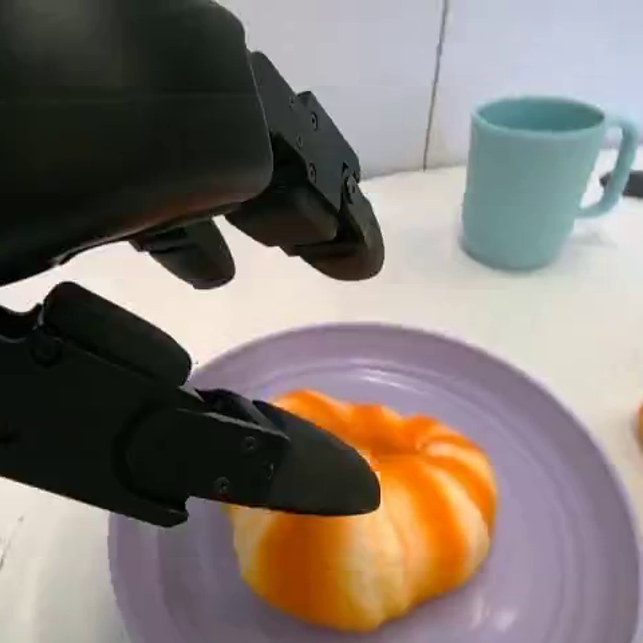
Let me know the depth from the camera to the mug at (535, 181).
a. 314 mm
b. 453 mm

a.

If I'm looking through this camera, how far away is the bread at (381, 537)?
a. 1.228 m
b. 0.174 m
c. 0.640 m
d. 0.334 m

b.

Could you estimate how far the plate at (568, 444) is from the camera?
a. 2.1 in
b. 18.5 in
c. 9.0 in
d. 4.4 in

c.

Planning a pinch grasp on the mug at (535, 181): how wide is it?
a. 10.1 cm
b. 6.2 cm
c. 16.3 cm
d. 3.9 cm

a.

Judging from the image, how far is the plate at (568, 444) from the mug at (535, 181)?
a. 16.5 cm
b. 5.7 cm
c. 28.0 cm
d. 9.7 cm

a.

